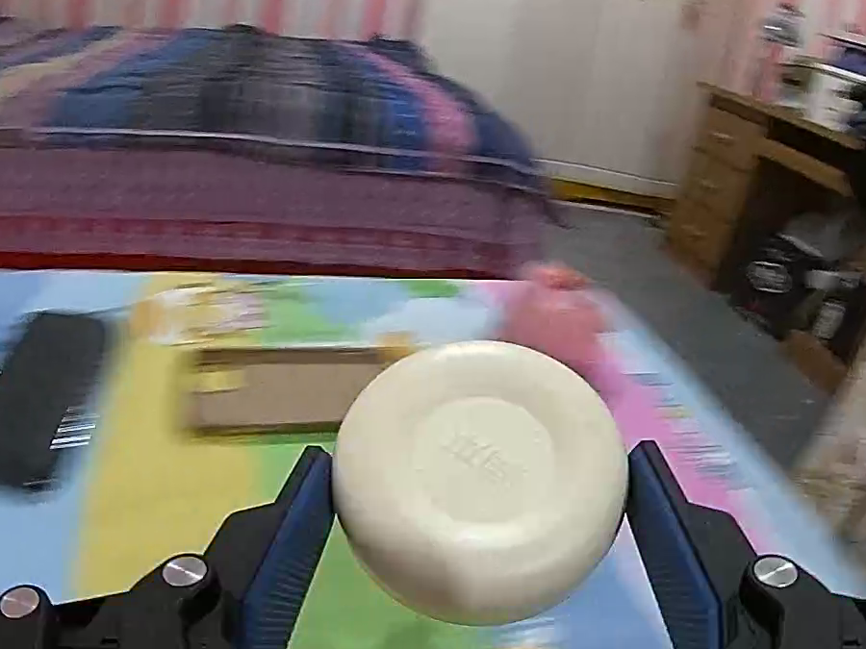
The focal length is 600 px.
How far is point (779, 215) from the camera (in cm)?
203.3
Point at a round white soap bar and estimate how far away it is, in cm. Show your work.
Position in the image: (479, 463)
Edge pixels: (333, 482), (625, 482)
Apparent span = 625 - 333 = 292 px
Physical span ~ 5.5 cm
Depth = focal length * physical span / apparent span = 600 * 5.5 / 292 = 11.3 cm
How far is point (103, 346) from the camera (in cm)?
33.7
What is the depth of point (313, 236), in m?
1.102
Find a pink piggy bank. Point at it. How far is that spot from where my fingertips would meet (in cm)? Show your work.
Where the fingertips would meet: at (476, 464), depth ~ 13.1 cm
Pink piggy bank: at (554, 316), depth ~ 42.2 cm
Forward = object depth - fingertip depth = 42.2 - 13.1 = 29.1 cm
Right of the fingertips ~ 5.5 cm
Down from the fingertips ~ -3.0 cm
Distance = sqrt(forward**2 + right**2 + down**2) = sqrt(29.1**2 + 5.5**2 + (-3.0)**2) = 29.8 cm
